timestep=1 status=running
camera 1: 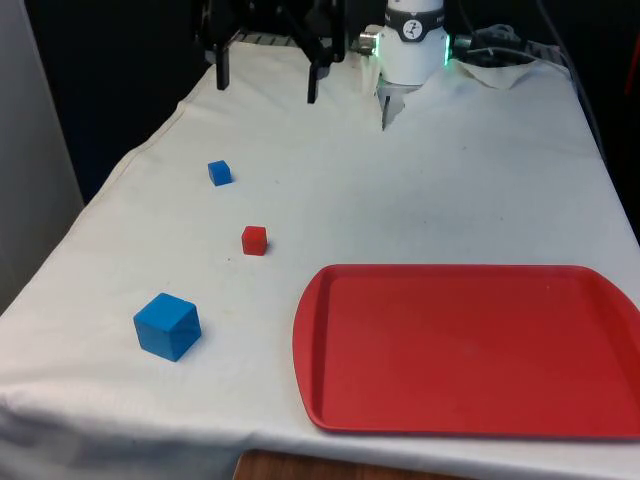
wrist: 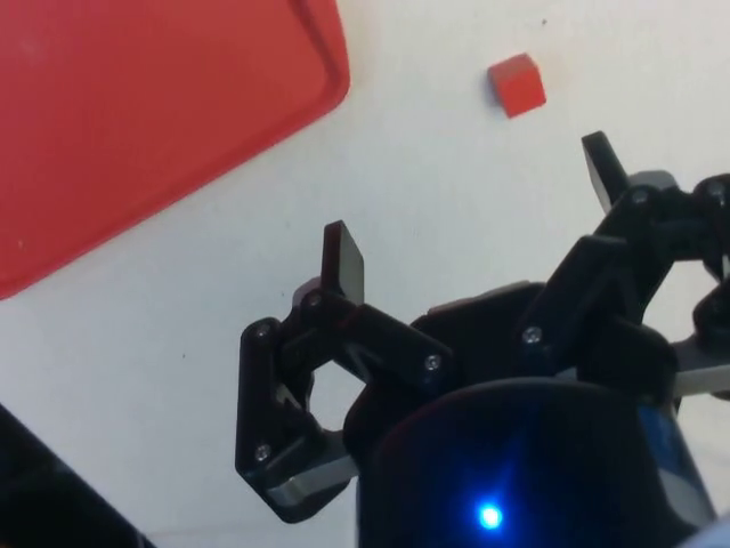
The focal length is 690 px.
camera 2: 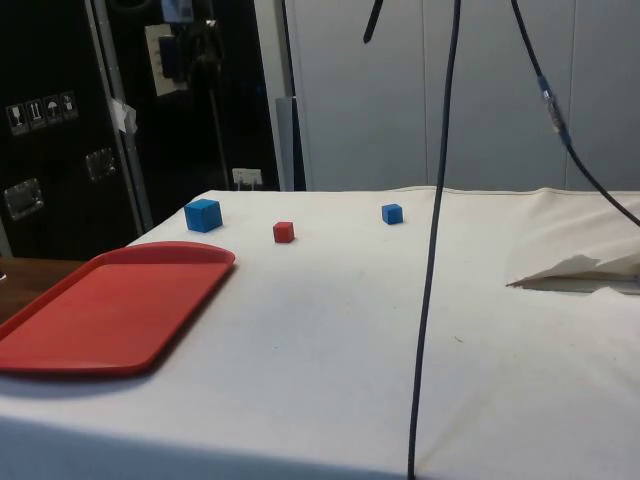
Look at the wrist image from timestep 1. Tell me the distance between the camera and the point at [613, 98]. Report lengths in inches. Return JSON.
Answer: {"estimate_in": 20.3}
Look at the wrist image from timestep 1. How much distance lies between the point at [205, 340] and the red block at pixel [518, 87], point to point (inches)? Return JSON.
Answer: {"estimate_in": 13.4}
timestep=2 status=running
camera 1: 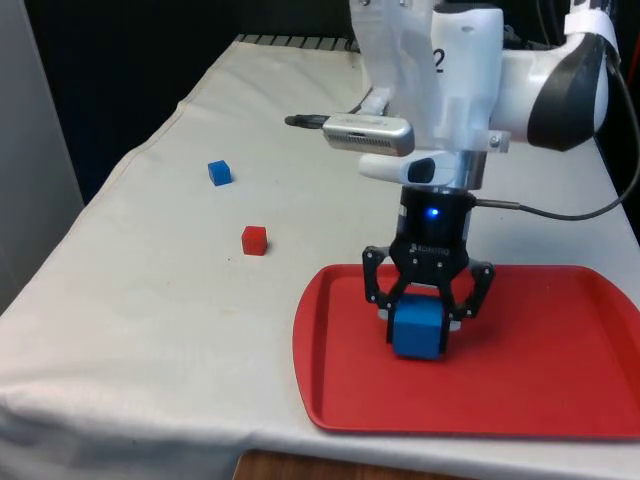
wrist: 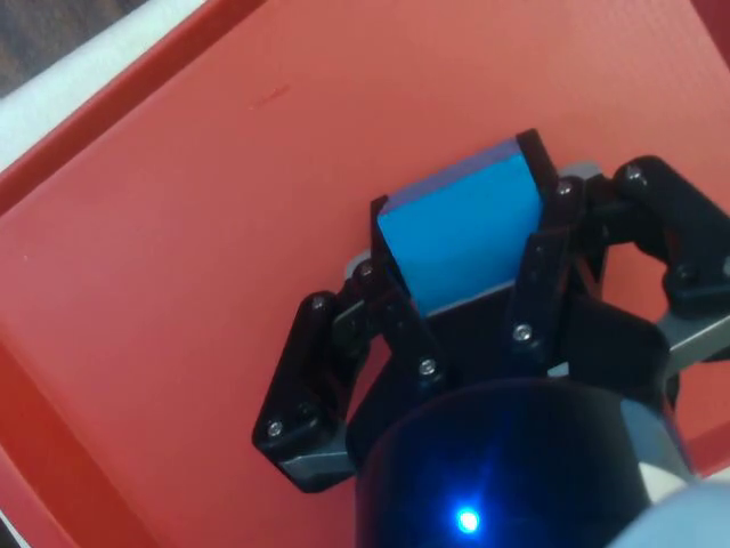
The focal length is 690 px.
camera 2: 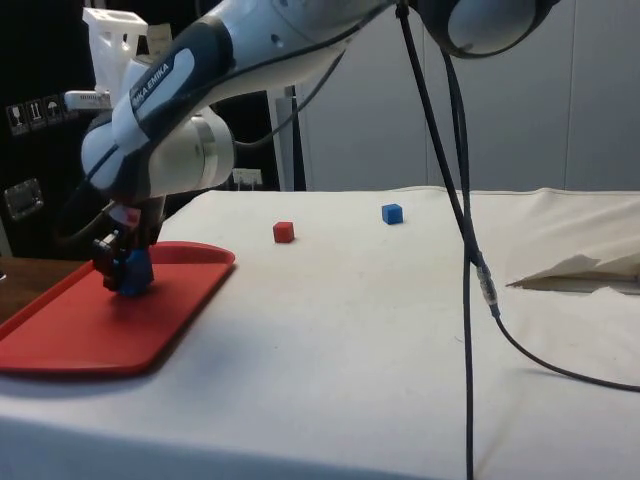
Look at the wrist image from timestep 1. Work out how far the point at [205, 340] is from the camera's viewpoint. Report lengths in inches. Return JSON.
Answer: {"estimate_in": 24.5}
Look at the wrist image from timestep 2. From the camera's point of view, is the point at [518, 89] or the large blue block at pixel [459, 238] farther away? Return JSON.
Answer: {"estimate": "point at [518, 89]"}
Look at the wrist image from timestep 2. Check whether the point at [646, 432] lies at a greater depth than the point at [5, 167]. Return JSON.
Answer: {"estimate": false}
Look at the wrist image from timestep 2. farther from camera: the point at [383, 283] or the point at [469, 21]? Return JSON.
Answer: {"estimate": "point at [469, 21]"}
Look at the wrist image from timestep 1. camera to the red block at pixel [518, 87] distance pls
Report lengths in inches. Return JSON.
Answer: {"estimate_in": 18.9}
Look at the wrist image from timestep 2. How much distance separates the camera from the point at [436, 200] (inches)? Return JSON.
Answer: {"estimate_in": 8.1}
